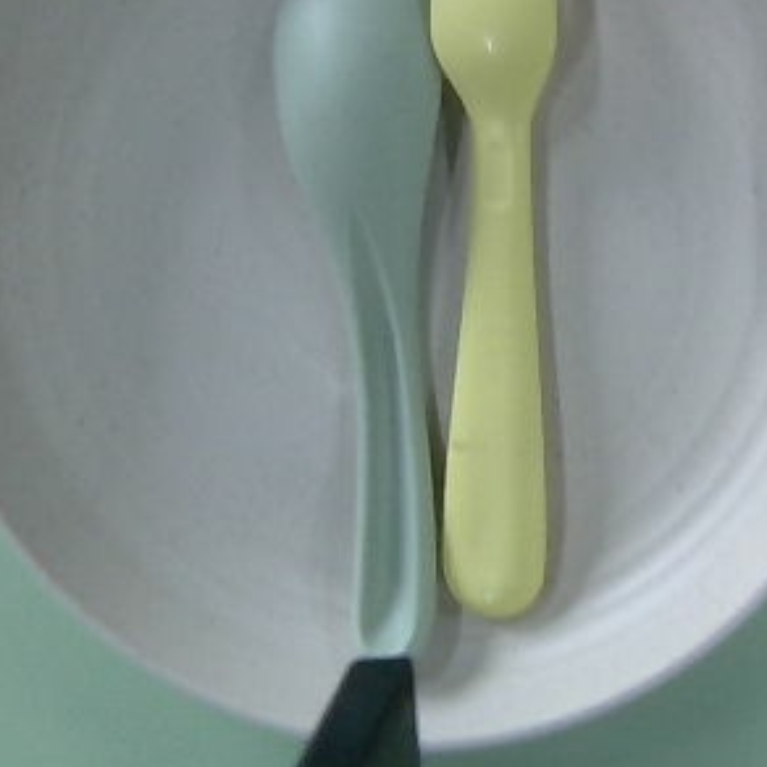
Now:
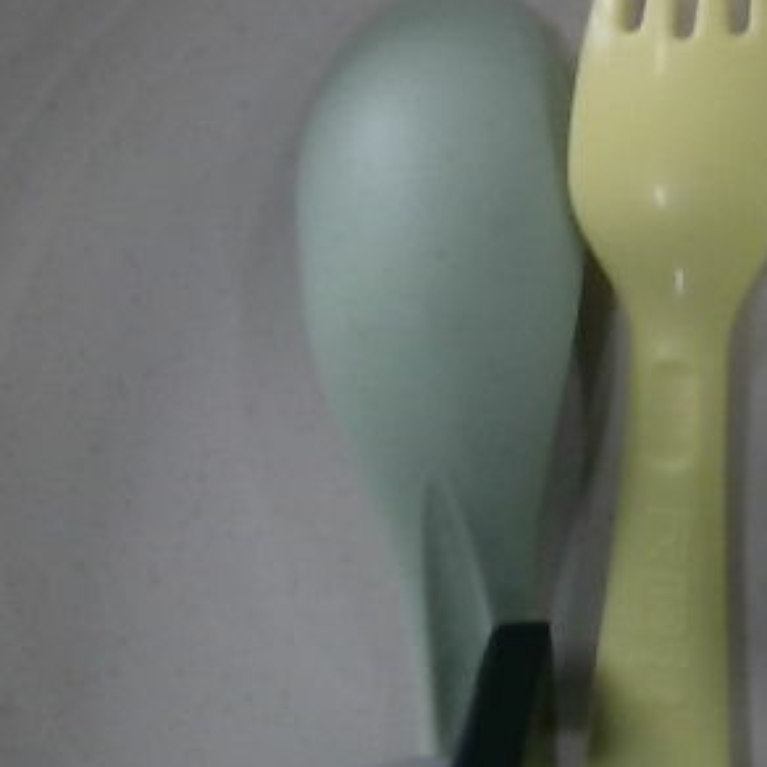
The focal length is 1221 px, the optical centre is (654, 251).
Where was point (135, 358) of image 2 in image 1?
[176, 159]
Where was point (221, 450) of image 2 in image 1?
[230, 216]
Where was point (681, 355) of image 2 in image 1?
[502, 138]
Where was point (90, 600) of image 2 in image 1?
[152, 310]
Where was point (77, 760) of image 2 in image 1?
[146, 408]
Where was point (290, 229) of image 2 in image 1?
[269, 77]
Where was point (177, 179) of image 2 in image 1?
[199, 47]
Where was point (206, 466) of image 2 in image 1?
[221, 226]
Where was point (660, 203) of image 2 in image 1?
[490, 49]
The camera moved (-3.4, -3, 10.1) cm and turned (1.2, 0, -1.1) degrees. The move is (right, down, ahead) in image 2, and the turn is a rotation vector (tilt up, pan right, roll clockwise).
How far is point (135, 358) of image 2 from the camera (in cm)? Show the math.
Same point in image 1: (176, 159)
Lens distortion: small
With the camera's turn undone = (176, 159) rotated by (-1.2, 0, 1.1) degrees = (178, 176)
Parallax in y = 176 - 358 = -182 px
Pixels from centre = 176 - 251 = -75 px
Depth = (focal length · move down - pixels from centre · move ahead) / parallax = (1221 · (-3) - (-75) · 10.1) / (-182) = (-3663 - (-757.5)) / (-182) = -2905.5 / (-182) = 16.0 cm
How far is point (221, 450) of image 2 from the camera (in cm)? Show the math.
Same point in image 1: (230, 216)
Lens distortion: small
With the camera's turn undone = (230, 216) rotated by (-1.2, 0, 1.1) degrees = (231, 233)
Parallax in y = 233 - 450 = -217 px
Pixels from centre = 233 - 251 = -18 px
Depth = (focal length · move down - pixels from centre · move ahead) / parallax = (1221 · (-3) - (-18) · 10.1) / (-217) = (-3663 - (-181.8)) / (-217) = -3481.2 / (-217) = 16.0 cm
